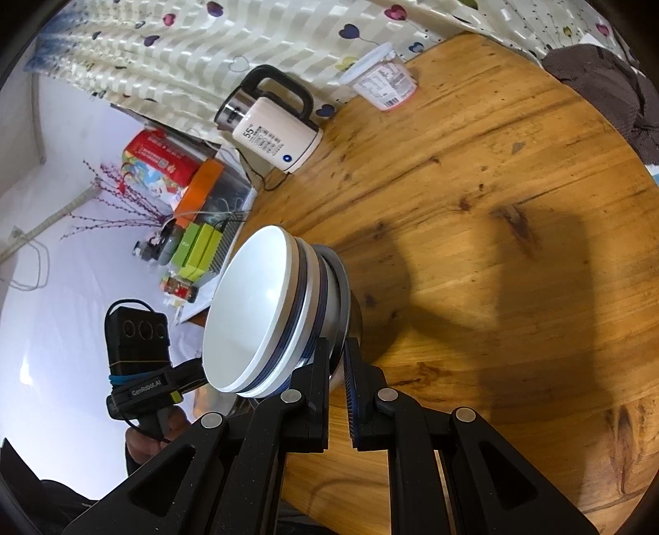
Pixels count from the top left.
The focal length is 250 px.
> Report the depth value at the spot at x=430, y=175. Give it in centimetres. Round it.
22
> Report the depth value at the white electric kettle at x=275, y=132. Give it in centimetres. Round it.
48
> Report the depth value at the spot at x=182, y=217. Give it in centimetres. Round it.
76
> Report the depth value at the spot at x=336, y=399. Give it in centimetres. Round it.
20
